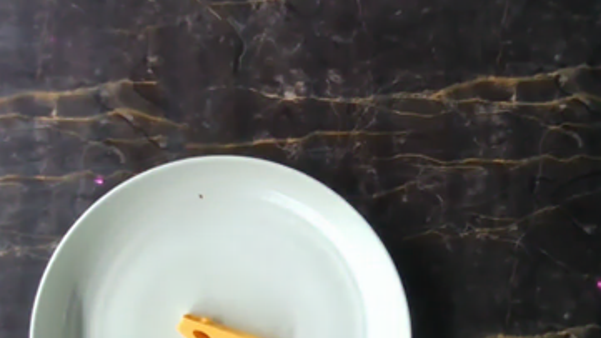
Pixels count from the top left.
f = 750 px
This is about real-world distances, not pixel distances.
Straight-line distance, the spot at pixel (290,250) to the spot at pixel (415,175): 8.1 centimetres.
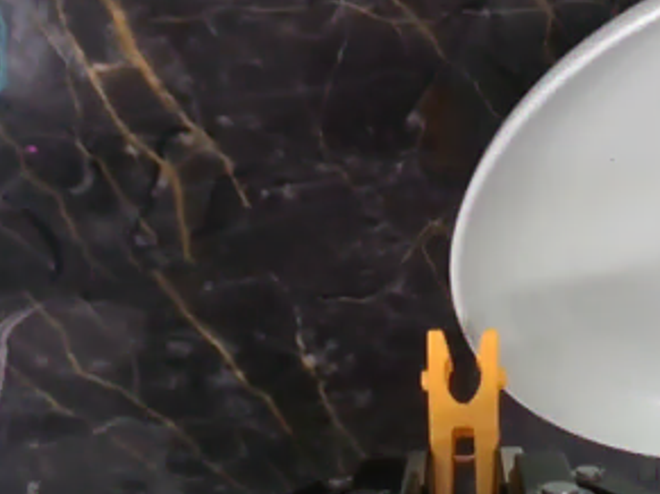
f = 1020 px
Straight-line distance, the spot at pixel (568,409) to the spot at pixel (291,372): 9.6 centimetres.
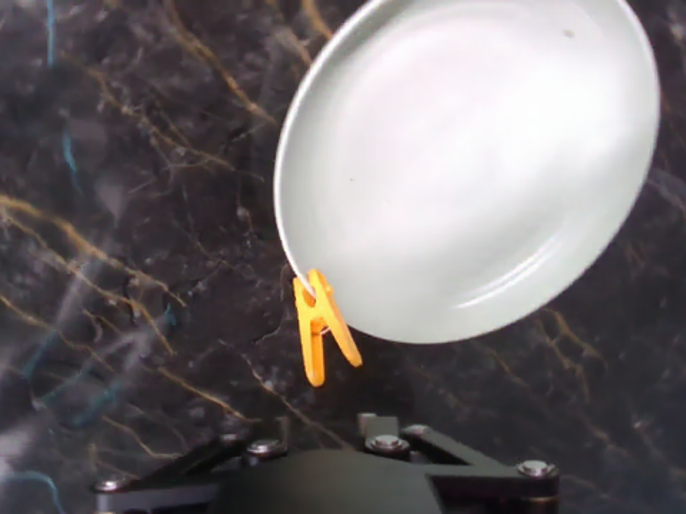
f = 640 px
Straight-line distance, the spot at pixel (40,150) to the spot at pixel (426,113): 17.6 centimetres.
